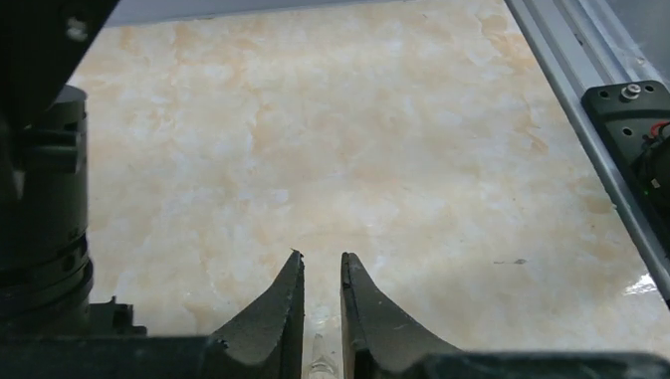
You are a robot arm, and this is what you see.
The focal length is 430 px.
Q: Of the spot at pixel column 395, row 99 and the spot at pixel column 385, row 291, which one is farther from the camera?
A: The spot at pixel column 395, row 99
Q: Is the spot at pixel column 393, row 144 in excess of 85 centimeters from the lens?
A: No
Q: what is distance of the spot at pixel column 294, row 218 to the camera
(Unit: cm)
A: 30.7 centimeters
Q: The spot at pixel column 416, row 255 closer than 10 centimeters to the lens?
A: No
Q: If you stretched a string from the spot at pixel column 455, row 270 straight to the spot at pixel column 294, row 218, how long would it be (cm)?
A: 11.7 centimeters
